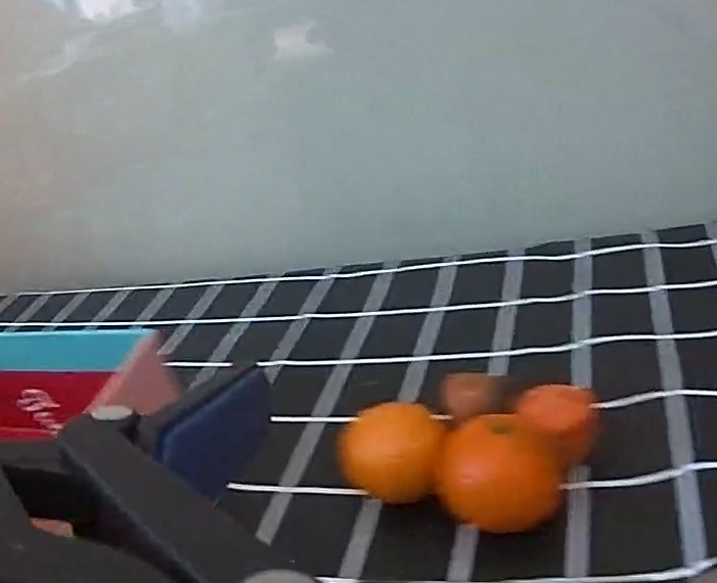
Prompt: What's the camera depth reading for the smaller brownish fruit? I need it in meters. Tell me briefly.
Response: From where the picture was taken, the smaller brownish fruit is about 0.285 m away.

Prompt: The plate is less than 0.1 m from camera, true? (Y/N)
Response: I can't tell, because I don't see any plate.

